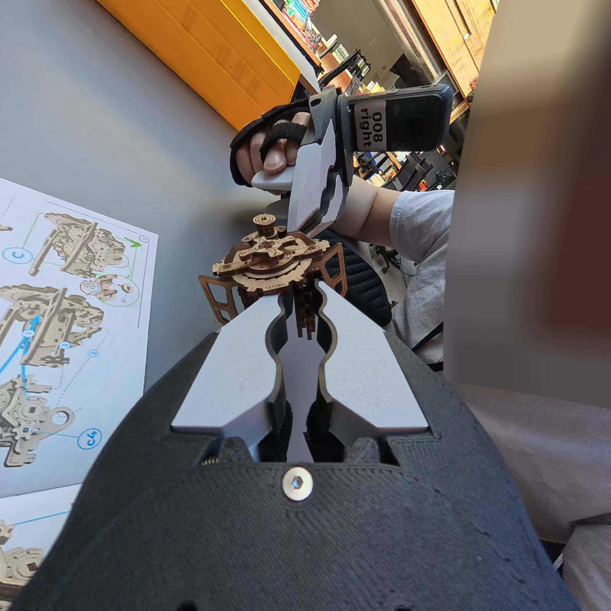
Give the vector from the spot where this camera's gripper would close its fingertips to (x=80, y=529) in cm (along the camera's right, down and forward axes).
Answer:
(-4.1, 5.6, -10.5)

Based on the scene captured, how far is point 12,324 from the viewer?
0.369 ft

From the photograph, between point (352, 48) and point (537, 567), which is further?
point (352, 48)

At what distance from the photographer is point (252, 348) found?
0.289 feet

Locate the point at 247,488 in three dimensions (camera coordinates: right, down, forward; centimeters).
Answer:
(-1.1, 3.5, 5.0)

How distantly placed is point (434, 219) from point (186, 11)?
16.29 inches

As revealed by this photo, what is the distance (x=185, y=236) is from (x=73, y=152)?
0.09 meters

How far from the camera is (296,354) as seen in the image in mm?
230

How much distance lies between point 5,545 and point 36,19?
379mm

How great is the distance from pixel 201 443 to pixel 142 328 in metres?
0.12

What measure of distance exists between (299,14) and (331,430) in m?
6.68

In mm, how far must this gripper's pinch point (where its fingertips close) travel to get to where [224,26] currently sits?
371

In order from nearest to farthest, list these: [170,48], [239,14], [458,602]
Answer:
1. [458,602]
2. [170,48]
3. [239,14]

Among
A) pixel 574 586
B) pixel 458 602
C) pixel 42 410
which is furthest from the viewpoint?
pixel 574 586

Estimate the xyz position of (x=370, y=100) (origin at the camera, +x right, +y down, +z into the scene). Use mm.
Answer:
(56, -178, 223)

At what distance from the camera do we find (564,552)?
0.22 meters

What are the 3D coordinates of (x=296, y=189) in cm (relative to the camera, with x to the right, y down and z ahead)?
(-0.6, -7.4, 16.3)

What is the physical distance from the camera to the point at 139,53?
0.31 metres

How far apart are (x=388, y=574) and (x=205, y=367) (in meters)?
0.06

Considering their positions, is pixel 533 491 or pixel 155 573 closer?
pixel 155 573

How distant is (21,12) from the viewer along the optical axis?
0.21 metres

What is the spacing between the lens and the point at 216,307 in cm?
14.5

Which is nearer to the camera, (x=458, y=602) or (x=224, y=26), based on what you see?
(x=458, y=602)

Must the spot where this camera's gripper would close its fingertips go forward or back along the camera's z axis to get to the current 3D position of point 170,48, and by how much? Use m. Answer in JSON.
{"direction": "forward", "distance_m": 0.177}

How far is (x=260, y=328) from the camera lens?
0.10m

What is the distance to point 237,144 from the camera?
0.739ft

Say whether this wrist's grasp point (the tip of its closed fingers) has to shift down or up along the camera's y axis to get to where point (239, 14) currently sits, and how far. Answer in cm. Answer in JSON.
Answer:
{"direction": "up", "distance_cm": 48.3}
